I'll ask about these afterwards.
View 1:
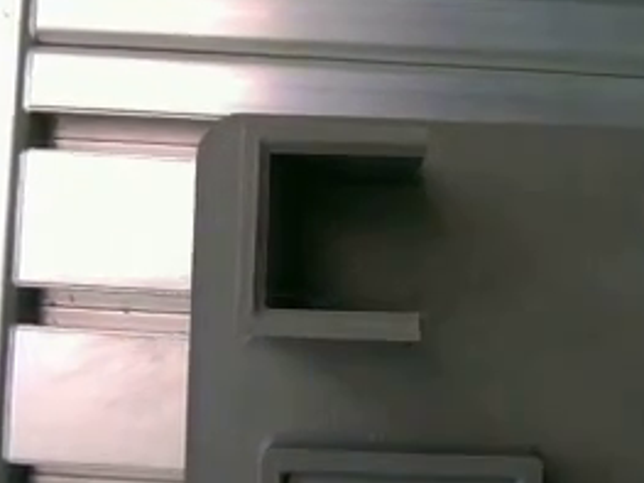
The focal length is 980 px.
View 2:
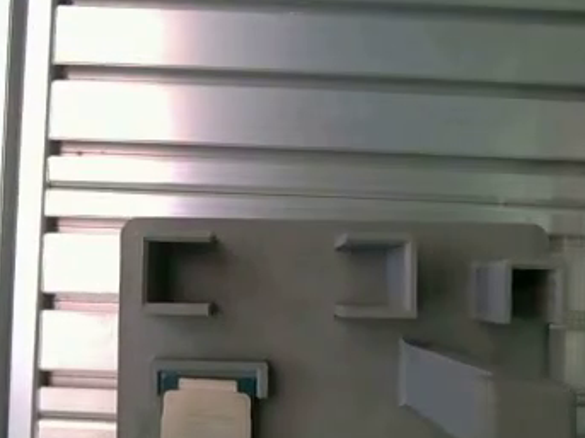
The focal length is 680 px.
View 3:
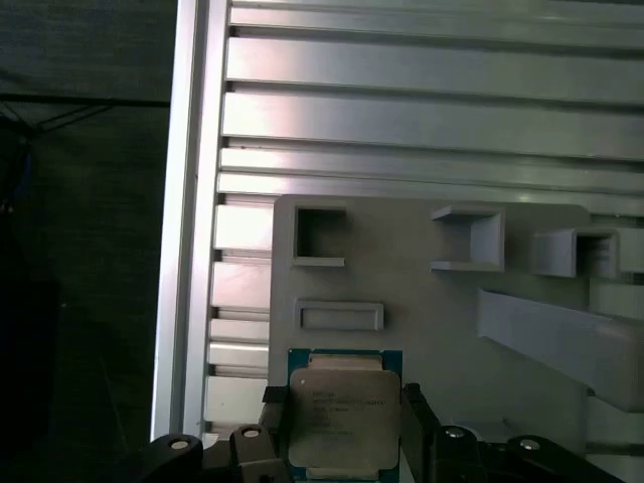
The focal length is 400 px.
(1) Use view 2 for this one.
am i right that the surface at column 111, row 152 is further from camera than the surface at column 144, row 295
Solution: yes
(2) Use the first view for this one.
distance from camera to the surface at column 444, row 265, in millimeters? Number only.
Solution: 212
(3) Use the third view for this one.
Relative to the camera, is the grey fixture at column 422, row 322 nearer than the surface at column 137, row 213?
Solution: yes
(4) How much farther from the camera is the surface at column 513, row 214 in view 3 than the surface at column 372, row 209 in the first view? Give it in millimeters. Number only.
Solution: 59
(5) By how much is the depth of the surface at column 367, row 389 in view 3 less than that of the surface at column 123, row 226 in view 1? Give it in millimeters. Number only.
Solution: 70
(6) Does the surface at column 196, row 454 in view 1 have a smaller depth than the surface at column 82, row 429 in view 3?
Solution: yes
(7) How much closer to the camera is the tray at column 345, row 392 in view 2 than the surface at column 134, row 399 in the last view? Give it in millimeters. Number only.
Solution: 767
